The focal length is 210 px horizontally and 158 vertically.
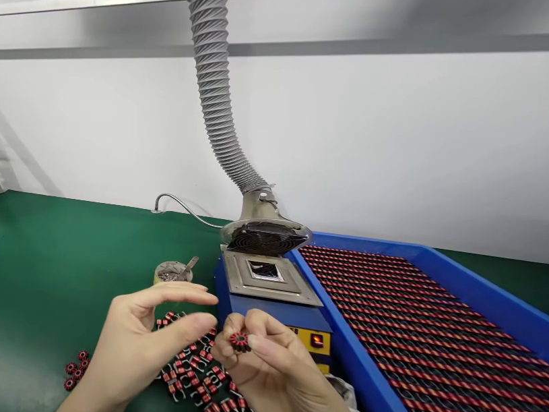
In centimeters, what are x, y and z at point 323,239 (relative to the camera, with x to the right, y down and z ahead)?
(12.5, 13.3, 79.9)

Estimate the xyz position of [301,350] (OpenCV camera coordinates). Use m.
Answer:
(0.020, 0.157, 0.211)

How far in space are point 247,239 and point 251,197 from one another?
6.39 inches

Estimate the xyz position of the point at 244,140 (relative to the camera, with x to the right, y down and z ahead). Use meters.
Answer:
(-0.079, -0.267, 0.707)

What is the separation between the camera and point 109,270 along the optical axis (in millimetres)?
645

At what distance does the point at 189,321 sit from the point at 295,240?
0.388m

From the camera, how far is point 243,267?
448 millimetres

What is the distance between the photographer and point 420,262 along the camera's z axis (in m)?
0.859

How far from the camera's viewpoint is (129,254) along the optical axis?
0.688 m

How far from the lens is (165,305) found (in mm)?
393

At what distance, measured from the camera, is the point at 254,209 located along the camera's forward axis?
1.874 ft

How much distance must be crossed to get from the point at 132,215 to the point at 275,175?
561 millimetres

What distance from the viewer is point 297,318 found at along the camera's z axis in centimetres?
40.5

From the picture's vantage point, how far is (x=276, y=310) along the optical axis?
1.325ft

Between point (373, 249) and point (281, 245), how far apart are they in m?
0.413

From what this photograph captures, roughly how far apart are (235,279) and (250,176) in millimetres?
353

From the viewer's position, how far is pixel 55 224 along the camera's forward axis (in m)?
0.602

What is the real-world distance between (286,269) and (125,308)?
1.270 ft
